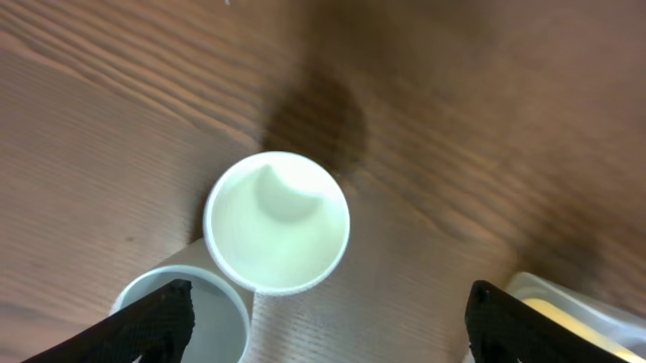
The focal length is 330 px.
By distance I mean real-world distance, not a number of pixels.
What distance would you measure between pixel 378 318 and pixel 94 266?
232mm

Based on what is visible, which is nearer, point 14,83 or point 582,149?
point 14,83

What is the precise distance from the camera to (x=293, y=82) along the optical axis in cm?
23.7

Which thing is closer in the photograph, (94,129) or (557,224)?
(94,129)

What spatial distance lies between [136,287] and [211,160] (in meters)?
0.10

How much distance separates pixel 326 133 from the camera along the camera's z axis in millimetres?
245

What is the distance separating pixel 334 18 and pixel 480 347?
217 millimetres

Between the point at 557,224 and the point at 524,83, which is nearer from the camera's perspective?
the point at 524,83

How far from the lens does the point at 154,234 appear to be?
0.828 ft

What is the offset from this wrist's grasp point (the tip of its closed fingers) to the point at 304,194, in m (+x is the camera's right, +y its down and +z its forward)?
(-0.015, -0.025, 0.156)

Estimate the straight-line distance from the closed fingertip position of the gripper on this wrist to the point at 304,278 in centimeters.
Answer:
8.9

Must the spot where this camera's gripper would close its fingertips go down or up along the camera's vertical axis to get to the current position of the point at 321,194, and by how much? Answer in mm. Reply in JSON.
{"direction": "up", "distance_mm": 25}

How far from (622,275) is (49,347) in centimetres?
48.7

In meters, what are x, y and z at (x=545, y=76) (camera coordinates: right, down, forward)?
(0.166, -0.080, 0.244)

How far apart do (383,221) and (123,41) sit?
0.23 m

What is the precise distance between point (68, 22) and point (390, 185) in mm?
254

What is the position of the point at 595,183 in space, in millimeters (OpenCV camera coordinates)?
(219, 1, 264)

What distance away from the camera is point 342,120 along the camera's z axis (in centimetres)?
24.4

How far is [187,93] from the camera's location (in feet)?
0.77

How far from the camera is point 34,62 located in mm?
225

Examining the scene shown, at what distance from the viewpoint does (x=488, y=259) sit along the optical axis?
0.895ft

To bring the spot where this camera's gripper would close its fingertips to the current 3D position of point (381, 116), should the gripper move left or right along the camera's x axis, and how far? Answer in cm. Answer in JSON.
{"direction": "right", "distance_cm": 4.2}

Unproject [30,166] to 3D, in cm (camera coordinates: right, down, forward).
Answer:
(-21.6, -1.1, 23.7)

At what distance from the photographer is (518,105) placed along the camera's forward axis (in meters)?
0.25

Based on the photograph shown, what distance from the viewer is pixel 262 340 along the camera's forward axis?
0.904ft
